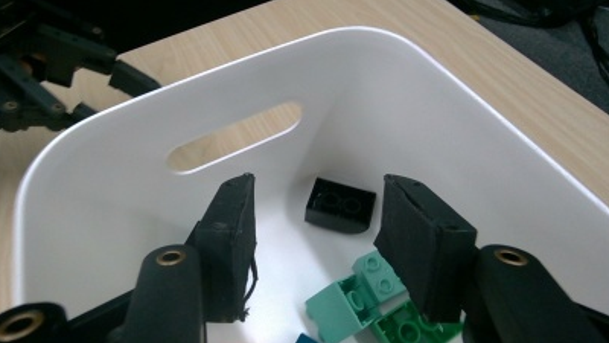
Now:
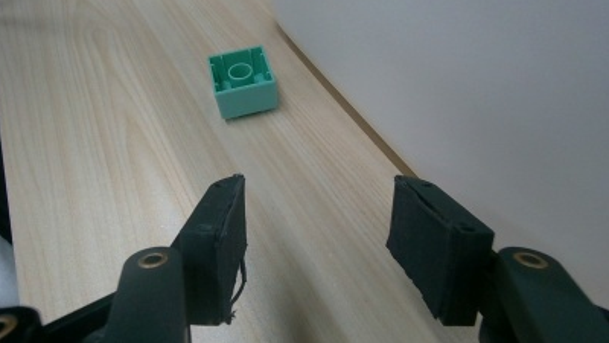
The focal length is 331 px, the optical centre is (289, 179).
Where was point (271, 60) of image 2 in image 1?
hidden
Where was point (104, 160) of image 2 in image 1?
out of view
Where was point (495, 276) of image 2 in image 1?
on the gripper
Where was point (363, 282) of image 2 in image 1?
out of view
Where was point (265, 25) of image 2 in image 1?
hidden
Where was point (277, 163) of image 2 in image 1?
out of view
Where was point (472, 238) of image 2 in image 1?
on the gripper
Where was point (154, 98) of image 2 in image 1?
out of view
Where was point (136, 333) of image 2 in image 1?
on the gripper
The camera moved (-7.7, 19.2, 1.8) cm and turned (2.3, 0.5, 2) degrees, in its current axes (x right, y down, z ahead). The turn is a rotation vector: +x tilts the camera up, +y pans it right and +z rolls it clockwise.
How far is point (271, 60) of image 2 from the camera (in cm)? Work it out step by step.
Same point in image 1: hidden, so can't triangulate
Depth ≈ 21.2 cm
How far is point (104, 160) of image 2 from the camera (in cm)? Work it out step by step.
Same point in image 1: out of view, so can't triangulate
Depth ≈ 17.6 cm
